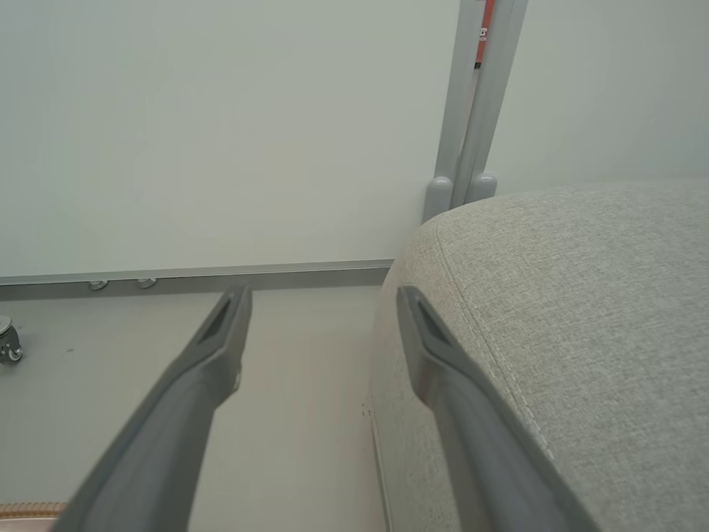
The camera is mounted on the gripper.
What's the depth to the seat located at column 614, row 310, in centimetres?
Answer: Measured from the camera, the seat located at column 614, row 310 is 20.0 centimetres away.
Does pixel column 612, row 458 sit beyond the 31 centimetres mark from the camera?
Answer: no
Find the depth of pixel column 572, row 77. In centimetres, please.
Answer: Pixel column 572, row 77 sits 50.1 centimetres from the camera.
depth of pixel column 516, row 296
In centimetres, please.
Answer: In camera coordinates, pixel column 516, row 296 has a depth of 22.3 centimetres.
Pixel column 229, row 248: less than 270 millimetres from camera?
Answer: no
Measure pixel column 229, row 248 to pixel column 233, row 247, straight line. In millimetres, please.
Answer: The estimated distance from pixel column 233, row 247 to pixel column 229, row 248 is 8 millimetres.
